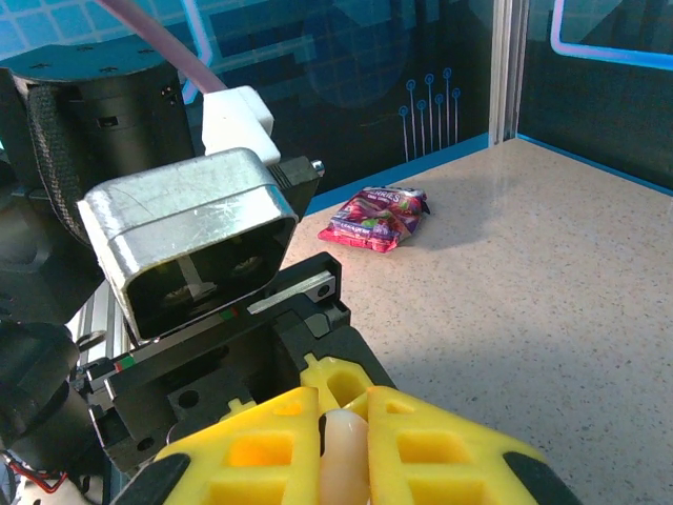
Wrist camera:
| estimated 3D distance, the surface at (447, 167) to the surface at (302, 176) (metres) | 0.643 |
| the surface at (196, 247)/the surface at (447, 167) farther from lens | surface at (447, 167) |
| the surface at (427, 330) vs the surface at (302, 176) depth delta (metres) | 0.319 |
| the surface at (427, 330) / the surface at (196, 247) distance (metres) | 0.377 |
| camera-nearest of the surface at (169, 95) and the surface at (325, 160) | surface at (169, 95) |
